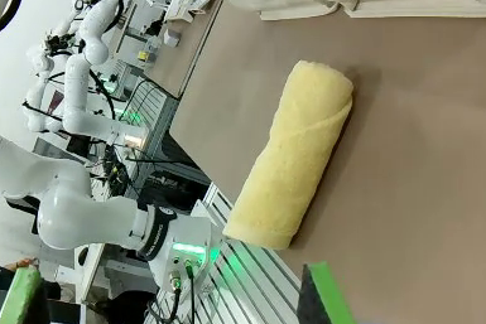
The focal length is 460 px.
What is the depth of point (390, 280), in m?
0.364
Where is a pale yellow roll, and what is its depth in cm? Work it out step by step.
Location: (283, 180)
Opposite edges: (256, 243), (330, 68)
Apparent span = sqrt((330 - 256)^2 + (243 - 68)^2) = 190 px
Physical span: about 21.1 cm
Depth = focal length * physical span / apparent span = 460 * 21.1 / 190 = 51.1 cm
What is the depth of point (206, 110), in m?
0.973
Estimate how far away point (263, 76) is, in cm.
76.6
